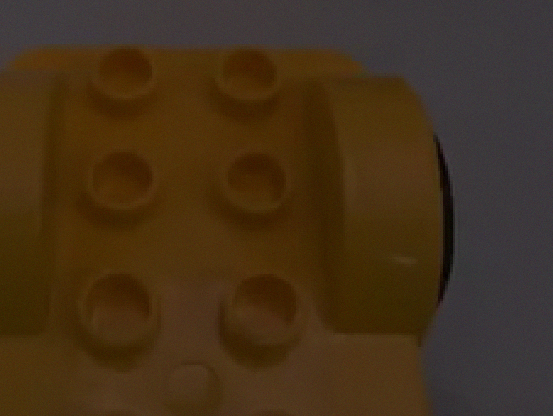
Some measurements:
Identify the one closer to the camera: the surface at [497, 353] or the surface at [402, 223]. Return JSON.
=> {"value": "surface at [402, 223]"}
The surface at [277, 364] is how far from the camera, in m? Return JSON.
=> {"value_m": 0.092}
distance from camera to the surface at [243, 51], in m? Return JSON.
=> {"value_m": 0.110}
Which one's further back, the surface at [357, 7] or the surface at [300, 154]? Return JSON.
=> {"value": "surface at [357, 7]"}
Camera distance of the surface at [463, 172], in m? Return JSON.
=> {"value_m": 0.135}
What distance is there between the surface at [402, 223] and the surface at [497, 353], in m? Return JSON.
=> {"value_m": 0.038}
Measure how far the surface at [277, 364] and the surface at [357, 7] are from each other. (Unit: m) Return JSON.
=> {"value_m": 0.080}
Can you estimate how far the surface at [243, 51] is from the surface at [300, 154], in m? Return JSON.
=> {"value_m": 0.017}
